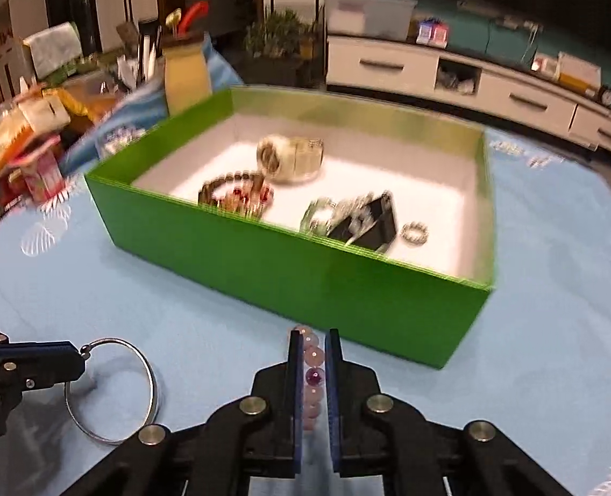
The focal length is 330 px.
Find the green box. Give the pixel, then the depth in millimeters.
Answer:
(300,271), 168 millimeters

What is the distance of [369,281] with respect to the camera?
0.151 meters

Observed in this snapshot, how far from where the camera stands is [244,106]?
1.149ft

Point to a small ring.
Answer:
(416,232)

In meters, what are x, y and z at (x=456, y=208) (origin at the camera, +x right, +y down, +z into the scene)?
(0.141, -0.038, 0.288)

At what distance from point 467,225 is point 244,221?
18.1 centimetres

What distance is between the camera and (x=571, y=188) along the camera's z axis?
331 mm

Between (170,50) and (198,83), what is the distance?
6.5 centimetres

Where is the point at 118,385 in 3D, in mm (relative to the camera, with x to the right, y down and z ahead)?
(-116, 83, 168)

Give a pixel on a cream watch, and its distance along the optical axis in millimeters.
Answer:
[292,156], 294 millimeters

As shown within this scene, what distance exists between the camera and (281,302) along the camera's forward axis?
0.640 ft

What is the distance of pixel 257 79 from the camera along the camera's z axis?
165.9cm

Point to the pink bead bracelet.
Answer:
[312,379]

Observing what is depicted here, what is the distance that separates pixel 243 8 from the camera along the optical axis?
3018mm

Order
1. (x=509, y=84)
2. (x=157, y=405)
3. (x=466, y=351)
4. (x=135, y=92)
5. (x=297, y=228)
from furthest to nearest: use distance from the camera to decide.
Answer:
(x=509, y=84), (x=135, y=92), (x=297, y=228), (x=466, y=351), (x=157, y=405)

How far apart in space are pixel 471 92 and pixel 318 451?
6.214ft

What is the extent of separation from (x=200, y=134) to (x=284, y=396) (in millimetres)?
310

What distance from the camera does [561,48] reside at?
4.158 ft

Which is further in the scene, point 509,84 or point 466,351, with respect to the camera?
point 509,84

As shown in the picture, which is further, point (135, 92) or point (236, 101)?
point (135, 92)

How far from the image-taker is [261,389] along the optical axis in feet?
0.284
